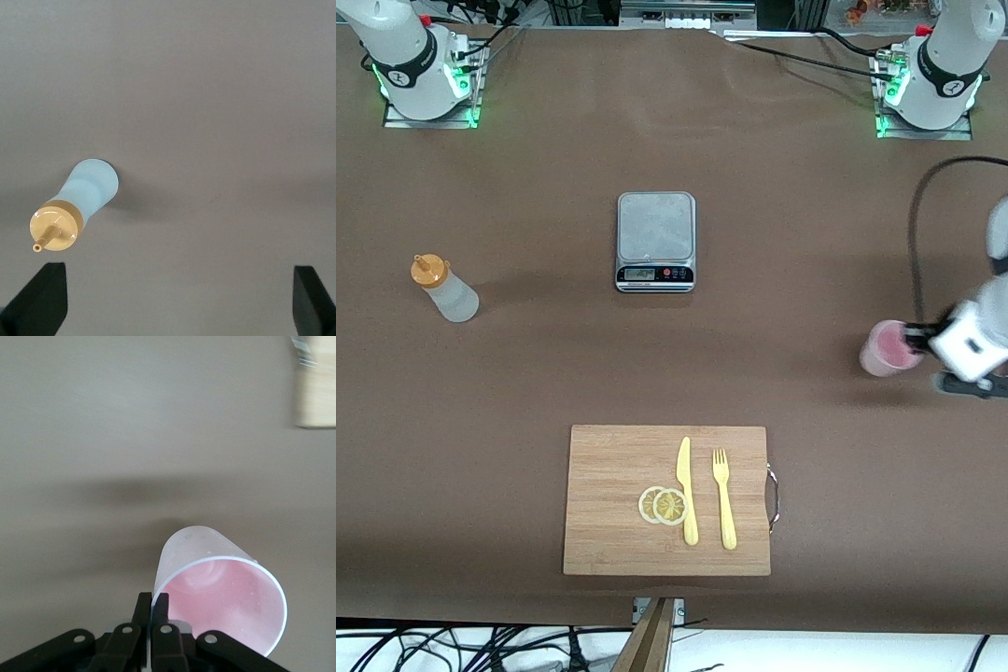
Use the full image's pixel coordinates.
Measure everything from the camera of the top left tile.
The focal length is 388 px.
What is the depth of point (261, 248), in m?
0.592
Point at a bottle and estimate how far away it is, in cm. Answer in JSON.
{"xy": [81, 202], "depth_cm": 44.4}
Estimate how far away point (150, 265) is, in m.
0.599
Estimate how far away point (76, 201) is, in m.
0.439
